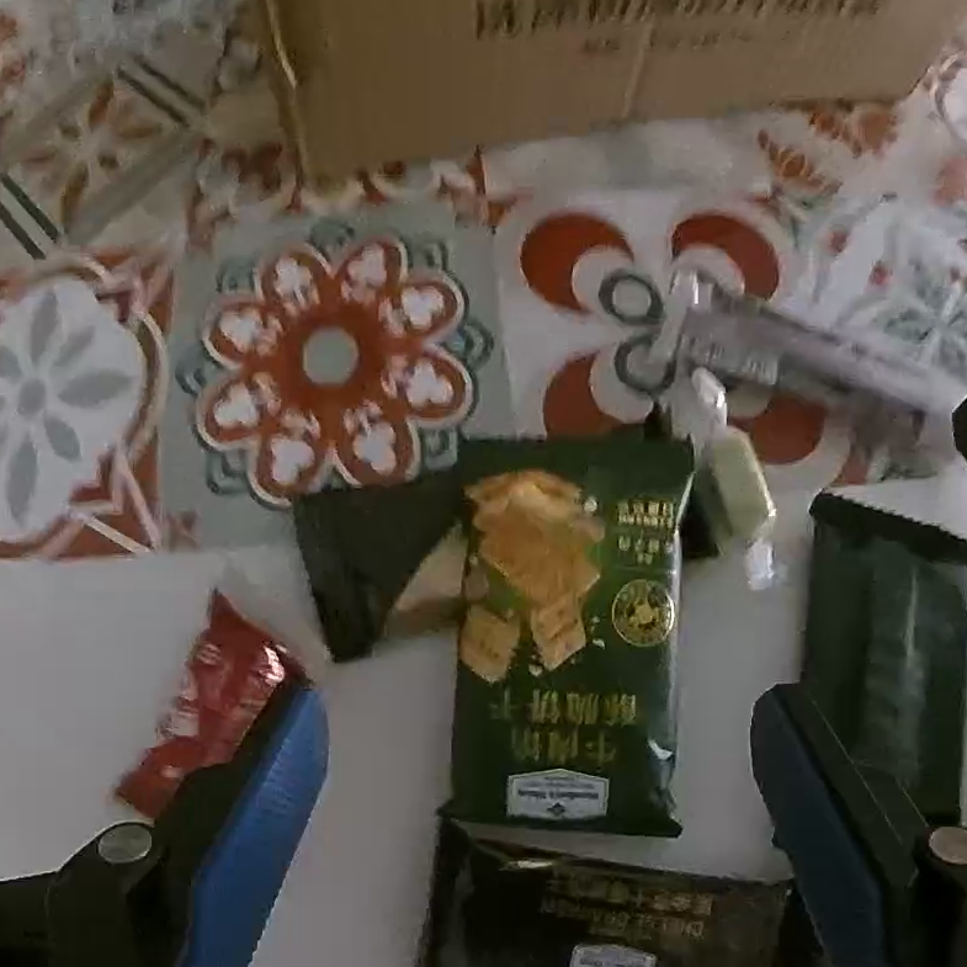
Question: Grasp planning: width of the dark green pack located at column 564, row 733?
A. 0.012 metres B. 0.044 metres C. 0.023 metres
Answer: B. 0.044 metres

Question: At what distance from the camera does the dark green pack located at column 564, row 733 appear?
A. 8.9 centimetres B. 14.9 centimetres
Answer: B. 14.9 centimetres

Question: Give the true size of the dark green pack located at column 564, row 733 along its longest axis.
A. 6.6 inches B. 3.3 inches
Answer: B. 3.3 inches

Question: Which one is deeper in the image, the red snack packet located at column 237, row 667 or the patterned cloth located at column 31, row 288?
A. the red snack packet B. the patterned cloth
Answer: B. the patterned cloth

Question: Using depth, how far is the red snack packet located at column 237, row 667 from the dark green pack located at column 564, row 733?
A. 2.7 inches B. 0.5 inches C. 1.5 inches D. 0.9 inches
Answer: A. 2.7 inches

